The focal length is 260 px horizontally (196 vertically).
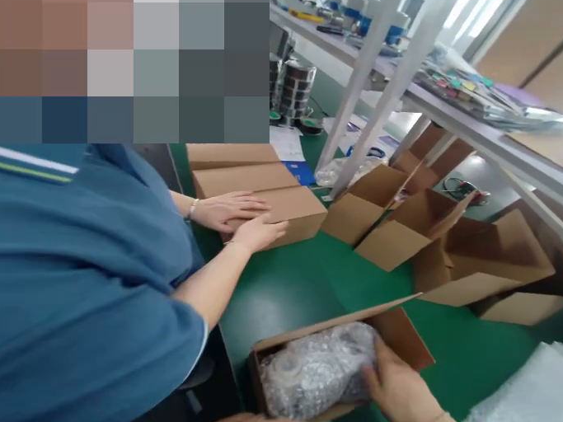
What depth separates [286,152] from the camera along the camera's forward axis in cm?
101.4

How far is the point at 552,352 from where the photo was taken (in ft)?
1.598

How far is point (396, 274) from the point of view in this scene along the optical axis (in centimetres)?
63.9

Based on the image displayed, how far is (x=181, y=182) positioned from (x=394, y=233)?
2.020 feet

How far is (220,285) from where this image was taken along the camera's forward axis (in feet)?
1.205

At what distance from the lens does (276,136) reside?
43.95 inches

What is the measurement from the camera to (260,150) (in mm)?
710

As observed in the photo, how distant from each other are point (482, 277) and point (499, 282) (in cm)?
4.2

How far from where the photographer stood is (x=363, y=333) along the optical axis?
1.364 feet

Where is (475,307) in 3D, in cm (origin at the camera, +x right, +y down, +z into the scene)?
(49.0, 32.9, 57.1)

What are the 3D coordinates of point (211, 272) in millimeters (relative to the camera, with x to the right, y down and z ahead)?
(-90, 110, 376)

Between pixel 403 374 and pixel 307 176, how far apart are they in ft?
2.428

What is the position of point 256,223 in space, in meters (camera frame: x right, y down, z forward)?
(-0.041, 0.030, 0.472)

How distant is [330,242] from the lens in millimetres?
689

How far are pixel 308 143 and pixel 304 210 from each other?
64.7 centimetres

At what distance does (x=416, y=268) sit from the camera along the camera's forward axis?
0.617 m
